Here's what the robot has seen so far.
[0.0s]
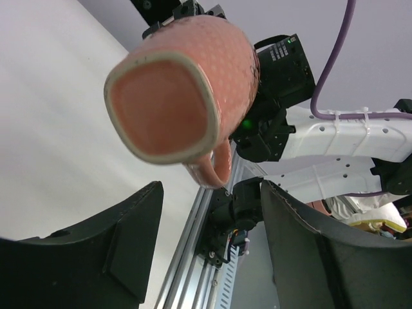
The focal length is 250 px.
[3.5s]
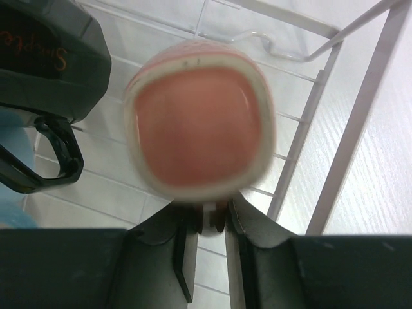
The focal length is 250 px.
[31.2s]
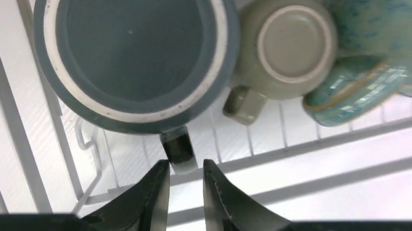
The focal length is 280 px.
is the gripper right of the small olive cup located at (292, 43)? no
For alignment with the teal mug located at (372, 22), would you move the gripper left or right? right
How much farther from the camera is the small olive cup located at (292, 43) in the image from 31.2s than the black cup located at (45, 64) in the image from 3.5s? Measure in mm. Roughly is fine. 36 millimetres
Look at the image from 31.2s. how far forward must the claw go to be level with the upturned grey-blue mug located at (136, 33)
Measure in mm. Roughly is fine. 20 millimetres
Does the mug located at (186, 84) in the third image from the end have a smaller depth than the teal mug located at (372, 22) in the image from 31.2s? yes
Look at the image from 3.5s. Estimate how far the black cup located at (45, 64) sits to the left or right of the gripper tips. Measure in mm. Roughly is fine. left 73 millimetres
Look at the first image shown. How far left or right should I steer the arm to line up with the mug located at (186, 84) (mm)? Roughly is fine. left 10 millimetres
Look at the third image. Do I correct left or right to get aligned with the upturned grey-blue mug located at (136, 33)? left
